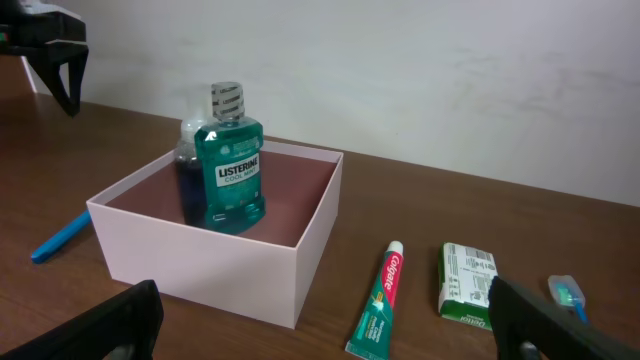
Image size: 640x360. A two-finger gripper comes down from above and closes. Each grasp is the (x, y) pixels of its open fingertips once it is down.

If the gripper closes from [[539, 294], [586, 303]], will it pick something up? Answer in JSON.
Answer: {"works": true}

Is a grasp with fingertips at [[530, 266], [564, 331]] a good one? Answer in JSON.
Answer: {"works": false, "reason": "slips"}

